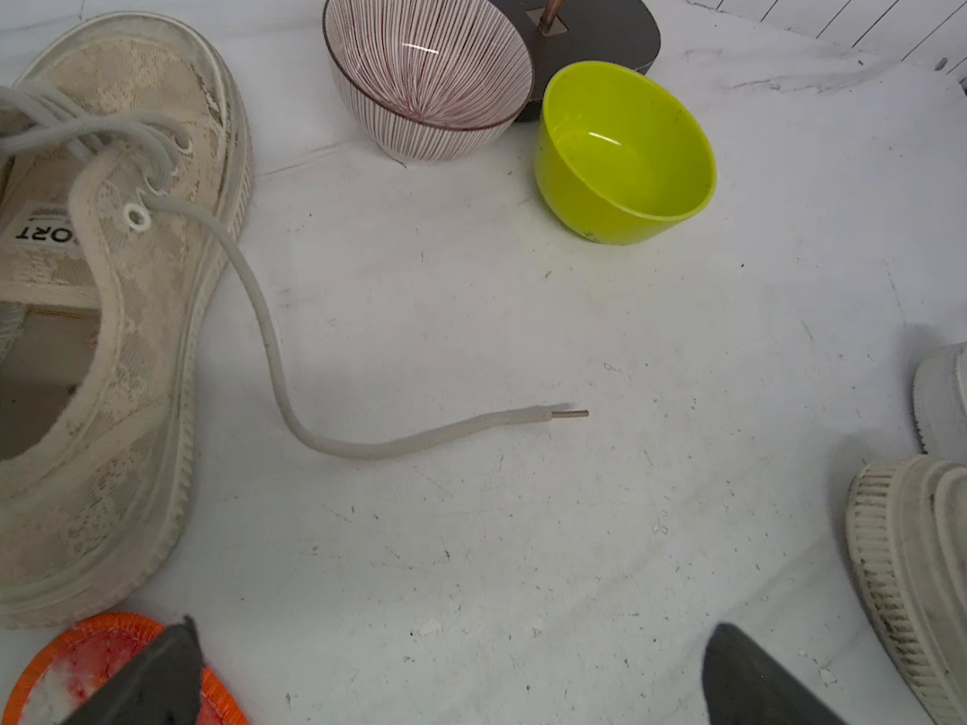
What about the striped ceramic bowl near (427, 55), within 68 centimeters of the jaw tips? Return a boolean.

true

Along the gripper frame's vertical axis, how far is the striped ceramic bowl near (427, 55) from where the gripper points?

up 9.6 centimeters

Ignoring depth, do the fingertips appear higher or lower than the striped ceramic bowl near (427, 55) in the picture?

lower

